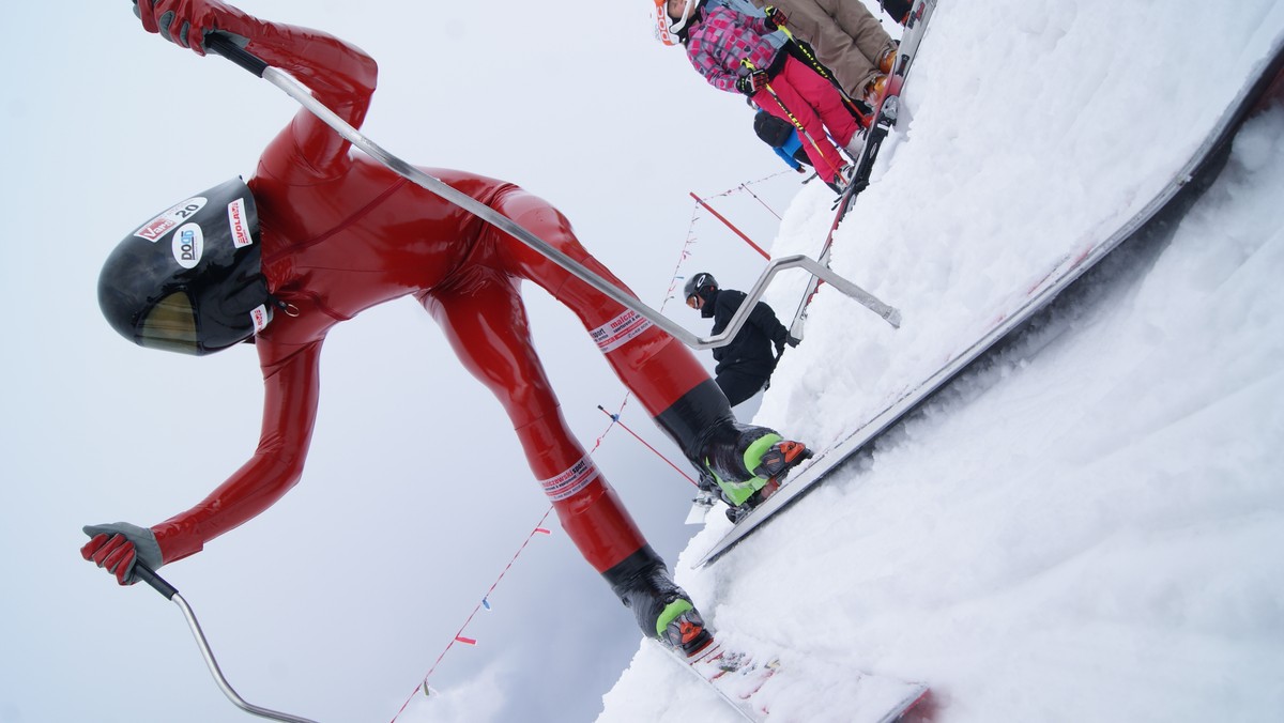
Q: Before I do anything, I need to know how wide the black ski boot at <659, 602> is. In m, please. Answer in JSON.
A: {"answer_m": 0.12}
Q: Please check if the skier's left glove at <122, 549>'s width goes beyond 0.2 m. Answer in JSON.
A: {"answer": false}
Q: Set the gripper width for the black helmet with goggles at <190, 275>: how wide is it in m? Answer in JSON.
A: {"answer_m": 0.30}
